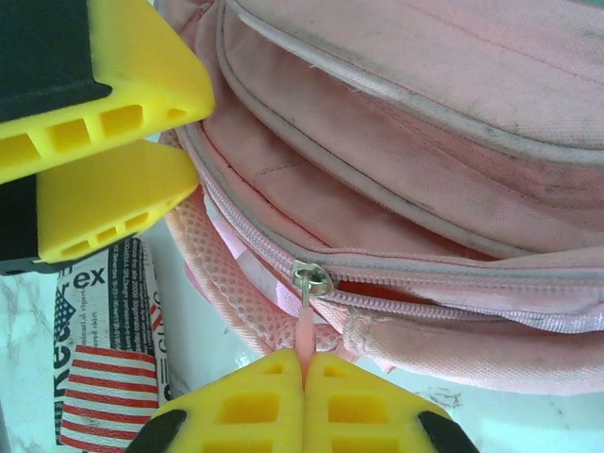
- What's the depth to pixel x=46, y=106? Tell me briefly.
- The camera is 0.066 metres from pixel x=46, y=106.
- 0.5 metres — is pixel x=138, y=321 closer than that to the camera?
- Yep.
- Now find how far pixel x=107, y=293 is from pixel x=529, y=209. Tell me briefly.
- Around 0.217 metres, point to point.
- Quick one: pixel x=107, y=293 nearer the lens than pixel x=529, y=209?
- Nope.
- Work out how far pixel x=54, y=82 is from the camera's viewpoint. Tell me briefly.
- Its depth is about 0.066 metres.
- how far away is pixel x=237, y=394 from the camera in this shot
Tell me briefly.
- Approximately 0.071 metres.
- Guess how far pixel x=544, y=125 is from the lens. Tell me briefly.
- Depth: 0.090 metres.
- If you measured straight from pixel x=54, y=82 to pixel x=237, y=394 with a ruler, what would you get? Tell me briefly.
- Best guess: 0.066 metres.
